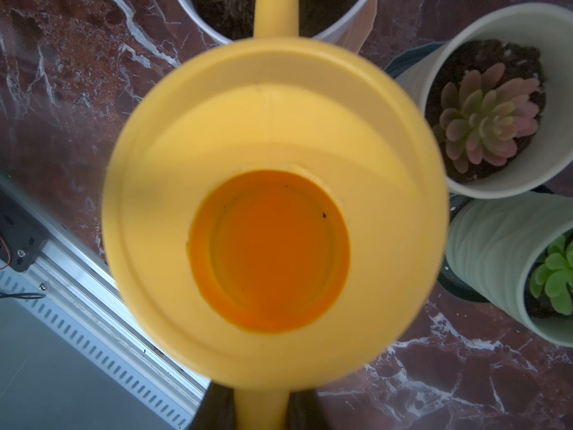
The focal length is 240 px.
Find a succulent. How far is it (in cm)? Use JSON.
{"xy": [487, 115], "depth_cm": 15.5}
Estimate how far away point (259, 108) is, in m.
0.065
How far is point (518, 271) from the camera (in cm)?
17.7
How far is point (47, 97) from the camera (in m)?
0.271
